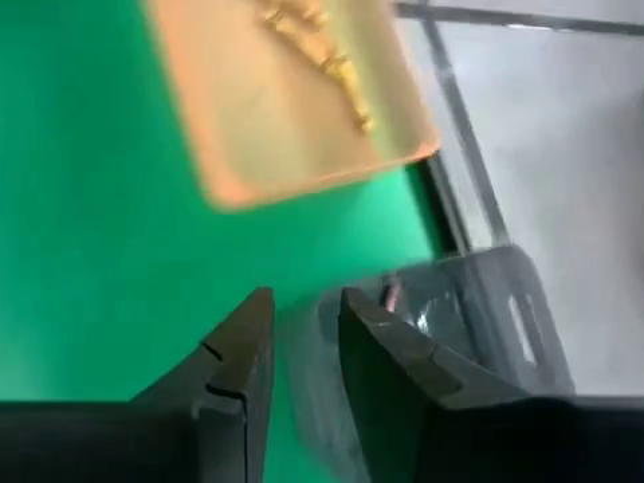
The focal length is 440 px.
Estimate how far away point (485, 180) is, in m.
1.654
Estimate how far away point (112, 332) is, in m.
0.286
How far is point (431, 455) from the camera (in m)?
0.062
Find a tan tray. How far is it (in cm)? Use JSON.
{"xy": [281, 145], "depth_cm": 36.7}
